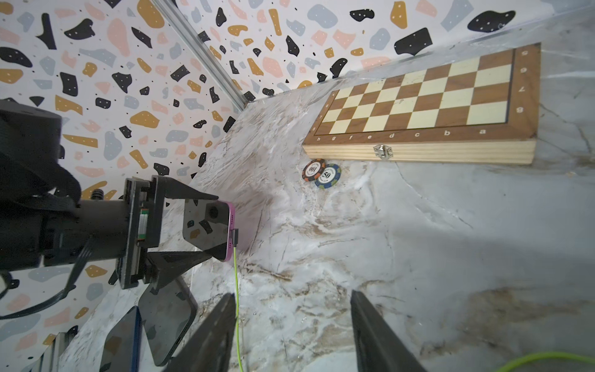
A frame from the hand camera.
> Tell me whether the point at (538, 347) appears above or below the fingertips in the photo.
below
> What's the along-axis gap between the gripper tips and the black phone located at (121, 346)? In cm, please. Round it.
around 12 cm
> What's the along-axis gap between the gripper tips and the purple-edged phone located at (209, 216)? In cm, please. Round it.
around 18 cm
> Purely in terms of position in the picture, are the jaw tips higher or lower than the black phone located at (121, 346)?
higher
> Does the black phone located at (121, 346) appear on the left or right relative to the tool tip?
left
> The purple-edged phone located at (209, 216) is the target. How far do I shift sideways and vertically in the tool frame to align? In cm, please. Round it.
12 cm left / 8 cm down
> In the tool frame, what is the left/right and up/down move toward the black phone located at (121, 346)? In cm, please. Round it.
26 cm left / 26 cm down
